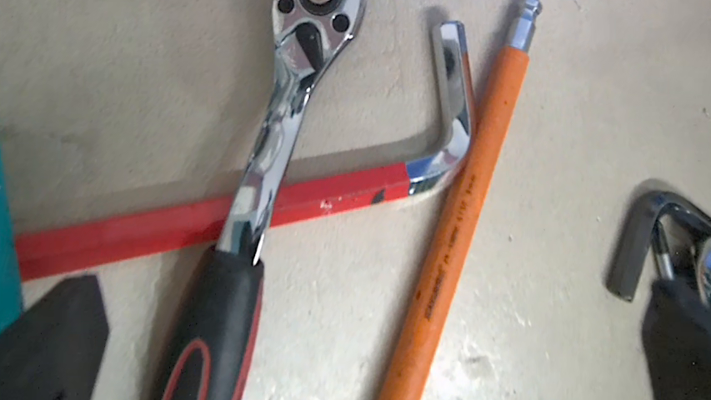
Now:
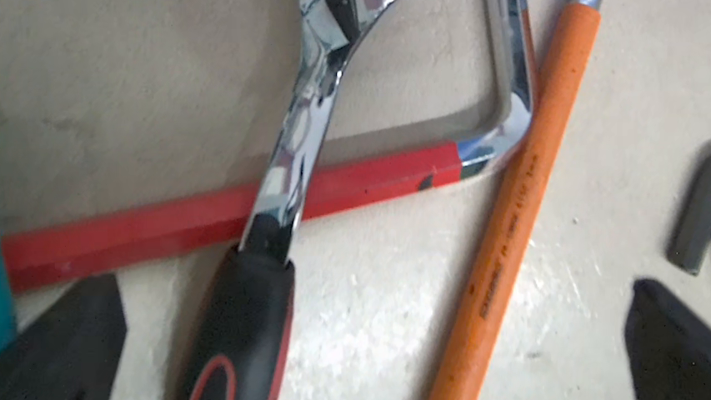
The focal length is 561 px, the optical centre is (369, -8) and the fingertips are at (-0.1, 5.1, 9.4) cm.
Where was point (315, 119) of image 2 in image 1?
[286, 133]
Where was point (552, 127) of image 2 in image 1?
[488, 151]
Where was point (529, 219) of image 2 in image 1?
[468, 232]
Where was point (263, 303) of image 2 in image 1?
[237, 293]
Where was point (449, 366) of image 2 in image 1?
[398, 363]
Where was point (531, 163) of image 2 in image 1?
[470, 182]
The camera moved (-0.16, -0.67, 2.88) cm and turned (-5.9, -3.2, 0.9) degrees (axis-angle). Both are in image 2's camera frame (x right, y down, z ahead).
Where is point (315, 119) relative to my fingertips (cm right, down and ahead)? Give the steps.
Same point in image 1: (286, 133)
Lens distortion: small
With the camera's turn undone = (286, 133) rotated by (5.9, 3.2, -0.9) degrees = (321, 73)
Disparity in y = 73 - 119 = -46 px
Pixels from centre = 73 - (-8) = 81 px
Depth = (focal length * move down - pixels from centre * move ahead) / disparity = (561 * (-0.67) - 81 * 2.88) / (-46) = (-375.87 - 233.28) / (-46) = -609.15 / (-46) = 13.2 cm
Right of the camera ≈ -1.3 cm
Down from the camera ≈ 2.8 cm
Offset = (right, down, depth) - fingertips = (-1.3, 2.8, 13.2) - (-0.1, 5.1, 9.4) = (-1.2, -2.3, 3.8) cm
Between the fingers? no
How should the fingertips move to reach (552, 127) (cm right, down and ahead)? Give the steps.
Same point in image 1: (488, 151)
Lens distortion: small, but non-square pixels can throw off triangulation
Depth by eye ≈ 16.1 cm
Right of the camera ≈ 5.3 cm
Down from the camera ≈ 3.6 cm
Offset = (right, down, depth) - fingertips = (5.3, 3.6, 16.1) - (-0.1, 5.1, 9.4) = (5.4, -1.5, 6.7) cm
Between the fingers? no
